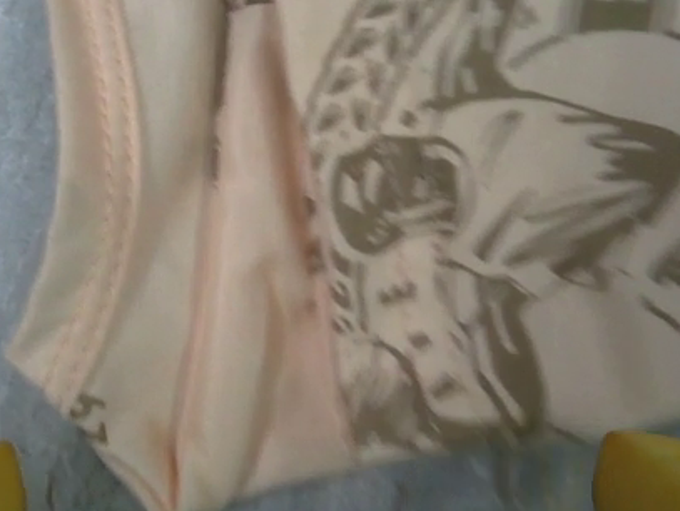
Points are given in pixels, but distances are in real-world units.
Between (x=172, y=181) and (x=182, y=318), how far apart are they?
0.023 meters

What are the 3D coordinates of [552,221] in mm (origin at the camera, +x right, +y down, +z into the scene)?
(35, -6, 109)

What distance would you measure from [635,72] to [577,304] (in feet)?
0.132

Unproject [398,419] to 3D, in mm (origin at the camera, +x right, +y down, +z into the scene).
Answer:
(9, 25, 104)

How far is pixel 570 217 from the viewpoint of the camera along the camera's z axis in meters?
0.109

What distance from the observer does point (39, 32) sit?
108 millimetres

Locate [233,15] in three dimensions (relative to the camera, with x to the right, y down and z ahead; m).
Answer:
(-0.019, -0.042, 0.112)

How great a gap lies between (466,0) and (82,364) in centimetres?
8.5

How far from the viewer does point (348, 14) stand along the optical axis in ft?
0.335

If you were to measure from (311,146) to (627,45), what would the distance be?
56 mm

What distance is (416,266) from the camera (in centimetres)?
10.6

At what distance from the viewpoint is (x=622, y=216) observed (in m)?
0.110

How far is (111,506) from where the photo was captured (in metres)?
0.110

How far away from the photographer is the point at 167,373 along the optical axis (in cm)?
10.8

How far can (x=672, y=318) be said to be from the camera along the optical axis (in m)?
0.110

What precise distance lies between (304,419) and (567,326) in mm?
46

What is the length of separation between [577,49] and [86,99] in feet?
0.274

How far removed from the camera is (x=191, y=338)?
109 mm
